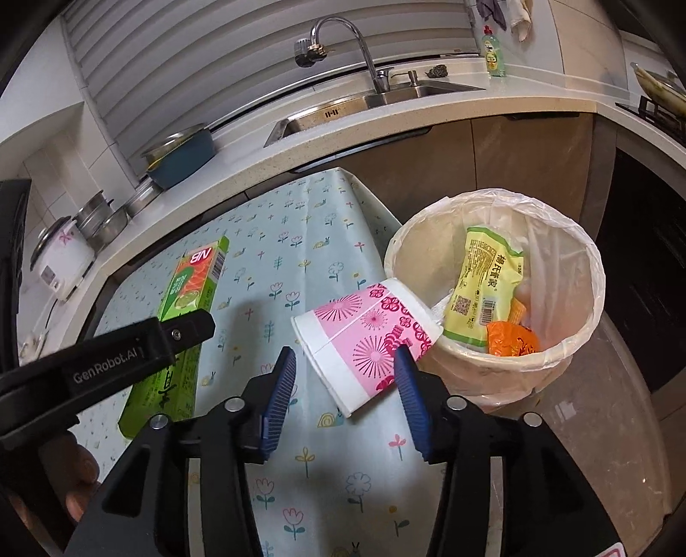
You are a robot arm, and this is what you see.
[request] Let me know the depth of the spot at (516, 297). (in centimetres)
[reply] Roughly 35.9 centimetres
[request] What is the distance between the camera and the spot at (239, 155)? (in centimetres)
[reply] Roughly 58.8 centimetres
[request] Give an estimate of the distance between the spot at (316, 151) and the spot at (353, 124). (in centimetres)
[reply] Roughly 8.7 centimetres
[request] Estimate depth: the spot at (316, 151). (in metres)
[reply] Roughly 0.449 metres
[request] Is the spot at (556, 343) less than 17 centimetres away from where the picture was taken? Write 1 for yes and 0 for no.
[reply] 0
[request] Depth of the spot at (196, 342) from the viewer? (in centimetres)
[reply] Roughly 12.6 centimetres
